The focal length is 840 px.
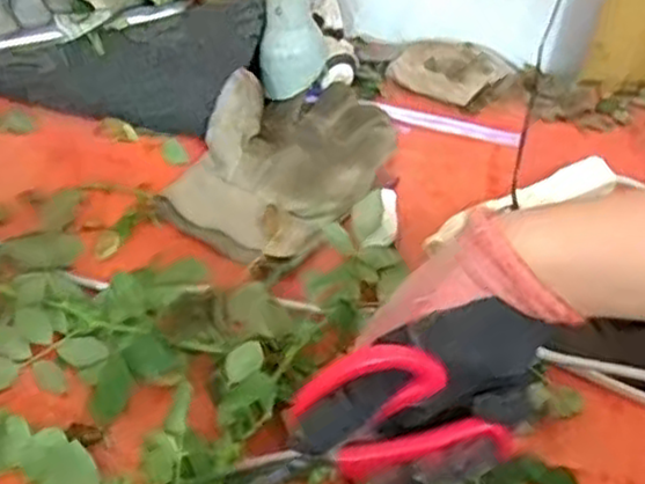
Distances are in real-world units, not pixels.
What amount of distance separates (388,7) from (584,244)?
2.380ft

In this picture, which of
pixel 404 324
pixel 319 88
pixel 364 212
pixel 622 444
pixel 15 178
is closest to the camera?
pixel 404 324

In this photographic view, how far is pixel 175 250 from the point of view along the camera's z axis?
69.3cm

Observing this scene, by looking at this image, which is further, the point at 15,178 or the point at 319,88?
the point at 319,88

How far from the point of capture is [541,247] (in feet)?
1.158

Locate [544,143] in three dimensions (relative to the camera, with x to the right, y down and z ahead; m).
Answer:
(0.216, -0.096, 0.829)

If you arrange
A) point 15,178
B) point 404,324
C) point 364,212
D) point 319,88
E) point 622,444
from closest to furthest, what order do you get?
point 404,324 → point 622,444 → point 364,212 → point 15,178 → point 319,88

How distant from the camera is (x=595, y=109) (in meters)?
0.889

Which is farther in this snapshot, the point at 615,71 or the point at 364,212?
the point at 615,71

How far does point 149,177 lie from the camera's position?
760 mm

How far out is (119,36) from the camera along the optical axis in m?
0.781

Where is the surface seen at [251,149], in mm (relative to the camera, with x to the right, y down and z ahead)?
(-62, -80, 731)

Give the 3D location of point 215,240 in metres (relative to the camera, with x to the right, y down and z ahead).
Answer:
(-0.088, -0.001, 0.692)

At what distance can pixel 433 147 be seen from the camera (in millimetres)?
805

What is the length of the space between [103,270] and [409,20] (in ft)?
1.726

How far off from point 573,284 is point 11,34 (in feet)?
2.058

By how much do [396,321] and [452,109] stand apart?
52.8cm

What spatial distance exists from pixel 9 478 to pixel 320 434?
27.7cm

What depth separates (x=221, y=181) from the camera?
72.6 centimetres

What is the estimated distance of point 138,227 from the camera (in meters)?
0.702

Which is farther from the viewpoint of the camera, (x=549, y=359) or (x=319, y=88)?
(x=319, y=88)

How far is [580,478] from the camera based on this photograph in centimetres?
57.0

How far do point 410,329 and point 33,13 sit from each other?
592mm
